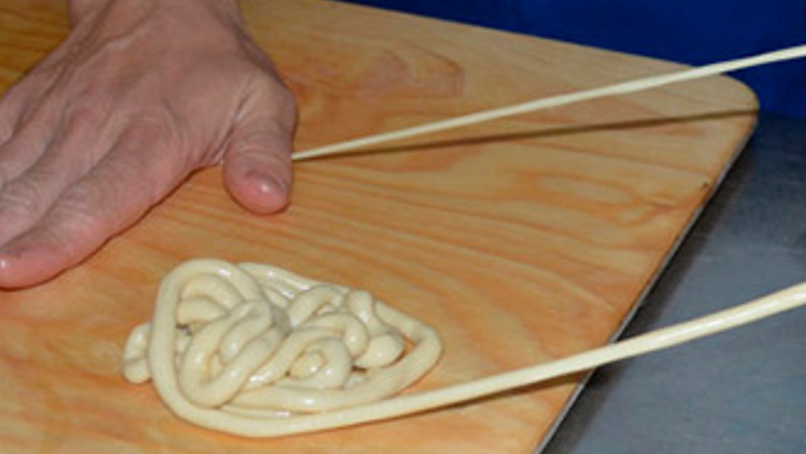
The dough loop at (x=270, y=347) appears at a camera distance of 1.01 m.
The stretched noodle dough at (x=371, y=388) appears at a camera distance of 1.00 m.
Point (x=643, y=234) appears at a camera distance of 1.11 m.
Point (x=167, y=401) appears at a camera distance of 1.00 m.
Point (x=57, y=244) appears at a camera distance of 1.08 m.
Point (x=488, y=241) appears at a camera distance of 1.11 m.
